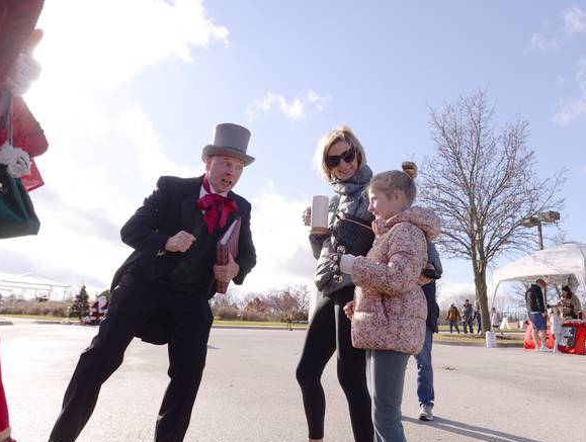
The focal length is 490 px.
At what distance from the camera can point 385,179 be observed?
2.47 m

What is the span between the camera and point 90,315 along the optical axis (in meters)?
23.8

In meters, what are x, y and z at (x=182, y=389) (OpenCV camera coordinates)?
(-0.67, 1.02, 2.92)

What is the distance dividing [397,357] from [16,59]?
5.97 feet

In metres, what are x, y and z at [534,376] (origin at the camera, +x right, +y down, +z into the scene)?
(4.08, 2.63, 8.23)

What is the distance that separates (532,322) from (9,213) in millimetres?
15480

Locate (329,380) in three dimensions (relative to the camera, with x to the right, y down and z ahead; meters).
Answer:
(0.53, 2.31, 7.01)

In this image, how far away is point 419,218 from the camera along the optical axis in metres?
2.34

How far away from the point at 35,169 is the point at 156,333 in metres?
1.57

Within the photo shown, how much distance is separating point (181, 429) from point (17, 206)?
76.6 inches

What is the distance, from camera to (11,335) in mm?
15129

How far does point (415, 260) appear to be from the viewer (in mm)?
2195

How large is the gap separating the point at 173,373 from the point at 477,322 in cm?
3816

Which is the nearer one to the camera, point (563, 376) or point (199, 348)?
point (199, 348)

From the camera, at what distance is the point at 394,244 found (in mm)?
2262

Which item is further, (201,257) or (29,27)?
(201,257)

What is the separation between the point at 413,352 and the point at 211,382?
16.3 feet

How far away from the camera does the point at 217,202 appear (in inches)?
127

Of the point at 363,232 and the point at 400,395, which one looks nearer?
the point at 400,395

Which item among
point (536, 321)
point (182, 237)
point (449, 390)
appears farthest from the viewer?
point (536, 321)

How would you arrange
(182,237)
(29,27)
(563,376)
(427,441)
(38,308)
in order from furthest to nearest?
(38,308), (563,376), (427,441), (182,237), (29,27)

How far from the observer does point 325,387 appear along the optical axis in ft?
20.8

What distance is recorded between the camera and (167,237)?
2949 mm
